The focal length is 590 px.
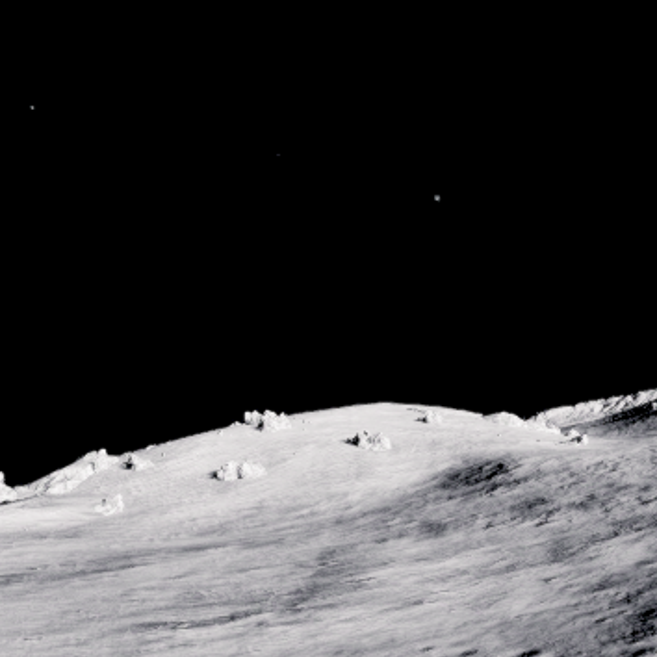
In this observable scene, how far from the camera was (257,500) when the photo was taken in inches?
2796

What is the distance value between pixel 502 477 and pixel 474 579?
40.5 meters

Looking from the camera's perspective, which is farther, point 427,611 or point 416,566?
point 416,566

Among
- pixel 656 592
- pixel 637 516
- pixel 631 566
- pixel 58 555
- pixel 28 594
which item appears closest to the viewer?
pixel 656 592

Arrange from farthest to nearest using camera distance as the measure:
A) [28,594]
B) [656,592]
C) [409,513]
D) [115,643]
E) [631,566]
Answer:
[409,513] → [28,594] → [631,566] → [656,592] → [115,643]

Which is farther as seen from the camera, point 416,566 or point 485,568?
point 416,566

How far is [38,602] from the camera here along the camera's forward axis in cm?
2123

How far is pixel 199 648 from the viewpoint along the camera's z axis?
48.7ft

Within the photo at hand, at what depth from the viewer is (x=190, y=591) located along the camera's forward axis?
2285cm

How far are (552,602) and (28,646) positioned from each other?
15380mm

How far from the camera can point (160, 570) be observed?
2860cm

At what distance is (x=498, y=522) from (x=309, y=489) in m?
43.3

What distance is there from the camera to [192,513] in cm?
6681

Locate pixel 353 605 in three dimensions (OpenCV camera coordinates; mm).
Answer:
(840, 9496, 18918)

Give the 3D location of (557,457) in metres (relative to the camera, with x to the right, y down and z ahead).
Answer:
(24.21, 14.74, 65.79)

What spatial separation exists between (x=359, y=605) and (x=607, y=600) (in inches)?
287

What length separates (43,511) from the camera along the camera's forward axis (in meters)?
64.1

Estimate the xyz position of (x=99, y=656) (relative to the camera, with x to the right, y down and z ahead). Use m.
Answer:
(-6.25, 9.01, 14.27)

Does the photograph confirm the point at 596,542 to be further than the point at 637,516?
No

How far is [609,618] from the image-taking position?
14.7 m

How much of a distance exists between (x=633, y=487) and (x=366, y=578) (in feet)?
75.1

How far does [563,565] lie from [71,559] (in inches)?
1195

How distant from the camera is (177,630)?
16787 mm
